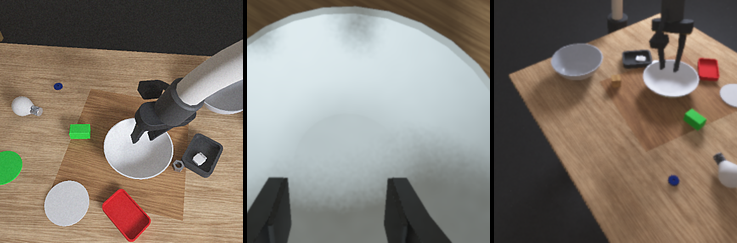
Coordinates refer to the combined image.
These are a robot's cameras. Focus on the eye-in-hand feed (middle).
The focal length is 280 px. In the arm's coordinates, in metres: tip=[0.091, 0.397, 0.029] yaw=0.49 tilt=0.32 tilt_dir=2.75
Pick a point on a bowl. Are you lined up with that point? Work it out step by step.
Bowl: pixel (340, 153)
Going straight down, the gripper lands at: (359, 163)
Gap right in the picture ≈ -0.011 m
Gap up in the picture ≈ 0.006 m
Picture right, in the arm's axes = (cos(yaw), sin(yaw)) = (cos(0.49), sin(0.49)) = (0.882, 0.471)
Picture up, in the arm's axes = (-sin(yaw), cos(yaw)) = (-0.471, 0.882)
Move = gap right × picture right + gap up × picture up = -0.011 × (0.882, 0.471) + 0.006 × (-0.471, 0.882) = (-0.013, 0.000) m
New position = tip + move = (0.091, 0.397) + (-0.013, 0.000) = (0.078, 0.397) m
Distance to move = √((-0.013)² + 0.000²) = 0.013 m
Lined up (within 0.02 m)? 0.013 < 0.02, so yes
